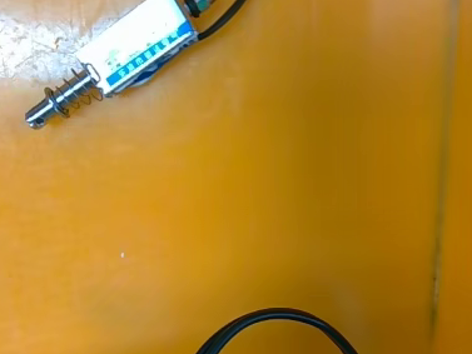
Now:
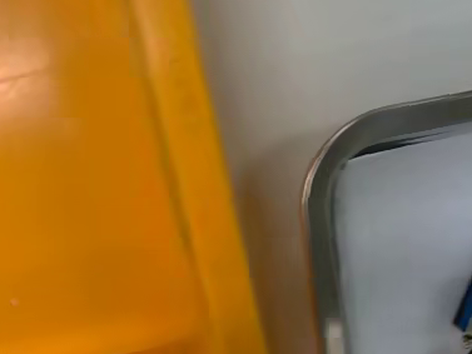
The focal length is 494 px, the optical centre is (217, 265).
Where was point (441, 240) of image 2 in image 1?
out of view
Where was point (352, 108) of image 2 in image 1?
out of view
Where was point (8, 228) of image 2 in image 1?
[220, 284]
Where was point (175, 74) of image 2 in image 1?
out of view
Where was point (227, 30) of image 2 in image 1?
out of view
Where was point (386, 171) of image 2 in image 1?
out of view
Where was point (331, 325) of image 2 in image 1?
out of view
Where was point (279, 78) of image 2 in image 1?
out of view
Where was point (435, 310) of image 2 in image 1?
out of view
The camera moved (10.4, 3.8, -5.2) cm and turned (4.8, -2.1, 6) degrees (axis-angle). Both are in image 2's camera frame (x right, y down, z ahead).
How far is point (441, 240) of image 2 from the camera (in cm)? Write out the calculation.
Match in image 1: out of view, so can't triangulate
Estimated depth: about 24.0 cm
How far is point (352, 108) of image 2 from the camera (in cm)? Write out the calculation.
Match in image 1: out of view, so can't triangulate
Estimated depth: about 22.1 cm
